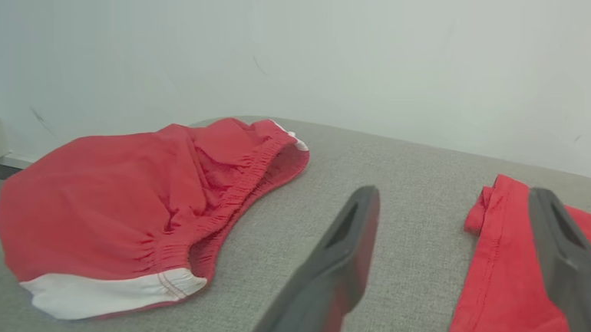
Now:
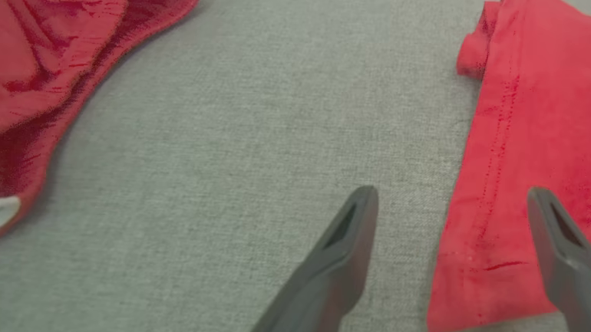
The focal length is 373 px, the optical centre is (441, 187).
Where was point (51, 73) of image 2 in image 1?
[212, 207]
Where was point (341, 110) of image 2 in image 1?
[390, 247]
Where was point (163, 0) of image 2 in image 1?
[279, 166]
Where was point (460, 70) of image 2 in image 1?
[465, 229]
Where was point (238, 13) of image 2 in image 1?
[325, 178]
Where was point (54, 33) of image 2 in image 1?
[215, 181]
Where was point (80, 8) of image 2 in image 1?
[235, 168]
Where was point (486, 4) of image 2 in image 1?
[484, 188]
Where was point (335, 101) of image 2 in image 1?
[387, 241]
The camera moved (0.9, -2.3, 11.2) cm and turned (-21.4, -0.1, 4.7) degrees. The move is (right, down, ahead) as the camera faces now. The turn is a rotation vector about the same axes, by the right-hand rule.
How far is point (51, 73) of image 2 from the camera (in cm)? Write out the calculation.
In image 1: (212, 207)
Lens distortion: too large to triangulate
Estimated depth ≈ 17.8 cm
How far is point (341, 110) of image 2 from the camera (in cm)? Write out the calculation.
In image 1: (390, 247)
Lens distortion: small
With the camera's turn undone = (390, 247) rotated by (21.4, 0.1, -4.7) degrees = (390, 110)
Disparity in x = 390 - 341 = 49 px
Pixels from centre = 390 - 441 = -51 px
Depth = (focal length · move right - pixels from centre · move ahead) / disparity = (373 · 0.9 - (-51) · 11.2) / 49 = (335.7 - (-571.2)) / 49 = 906.9 / 49 = 18.5 cm
